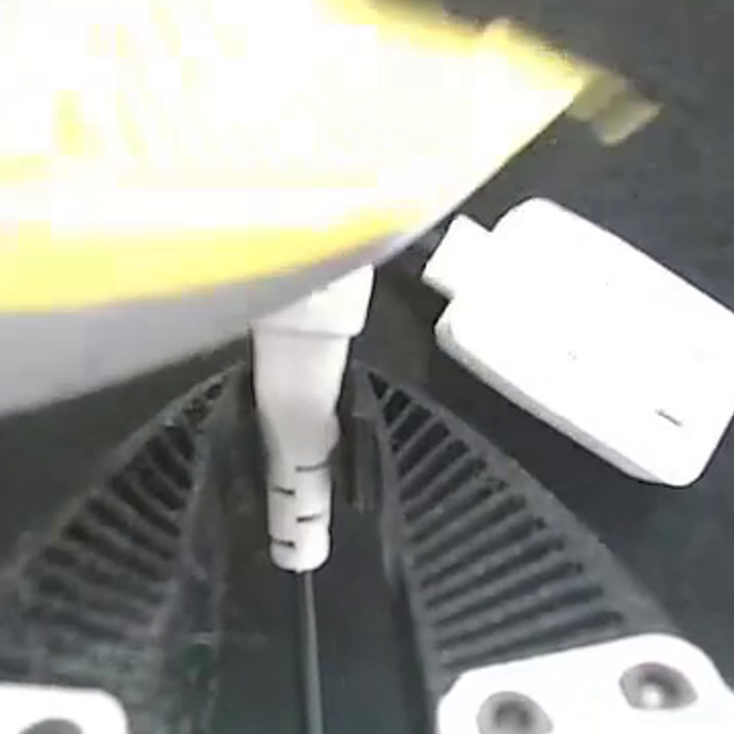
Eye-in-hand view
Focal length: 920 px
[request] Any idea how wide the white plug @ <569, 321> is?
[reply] Side to side, the width of the white plug @ <569, 321> is about 3.2 cm.
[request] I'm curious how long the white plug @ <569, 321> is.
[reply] A ruler laid along the white plug @ <569, 321> would read about 5.5 cm.
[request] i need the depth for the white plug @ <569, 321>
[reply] The depth of the white plug @ <569, 321> is 15.1 cm.
